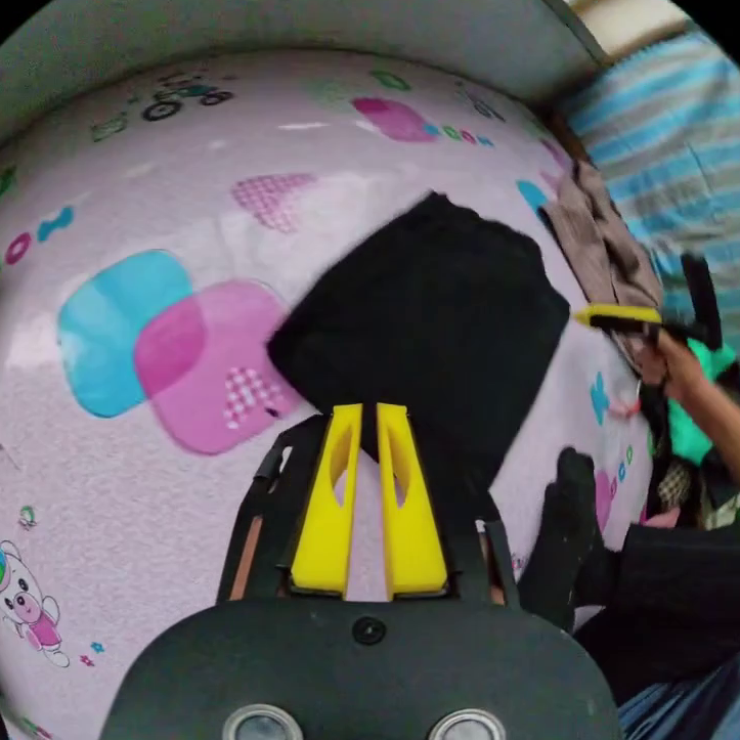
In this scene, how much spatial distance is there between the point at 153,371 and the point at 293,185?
21.6 cm

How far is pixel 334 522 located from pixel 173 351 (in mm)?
188

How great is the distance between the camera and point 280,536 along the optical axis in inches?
2.53

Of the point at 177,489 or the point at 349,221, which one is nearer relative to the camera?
the point at 177,489

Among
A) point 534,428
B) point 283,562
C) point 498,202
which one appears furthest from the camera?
point 498,202

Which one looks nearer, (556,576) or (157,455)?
(157,455)

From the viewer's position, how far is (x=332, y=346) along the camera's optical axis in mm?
224

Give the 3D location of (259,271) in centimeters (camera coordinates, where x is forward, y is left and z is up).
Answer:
(22.3, 9.0, 8.3)

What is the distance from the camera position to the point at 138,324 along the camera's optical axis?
0.178 meters

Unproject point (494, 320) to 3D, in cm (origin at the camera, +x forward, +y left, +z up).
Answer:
(29.6, -13.4, 5.6)

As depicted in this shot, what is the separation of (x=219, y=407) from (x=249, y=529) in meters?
0.147

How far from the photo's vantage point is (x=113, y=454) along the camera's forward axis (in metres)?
0.152

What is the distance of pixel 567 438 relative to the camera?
34.1 cm

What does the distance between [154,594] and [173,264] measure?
263 mm

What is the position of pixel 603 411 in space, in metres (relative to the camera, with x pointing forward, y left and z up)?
(0.403, -0.408, -0.057)

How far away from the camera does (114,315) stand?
17.1cm

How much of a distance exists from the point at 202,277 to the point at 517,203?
48.5 cm

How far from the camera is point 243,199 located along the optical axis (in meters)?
0.232

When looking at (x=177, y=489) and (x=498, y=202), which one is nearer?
(x=177, y=489)

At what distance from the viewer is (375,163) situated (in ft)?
0.998

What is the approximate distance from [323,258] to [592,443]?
18.24 inches

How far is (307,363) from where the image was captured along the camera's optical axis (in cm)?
21.3

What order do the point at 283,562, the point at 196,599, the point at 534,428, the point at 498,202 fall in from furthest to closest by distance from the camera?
1. the point at 498,202
2. the point at 534,428
3. the point at 196,599
4. the point at 283,562
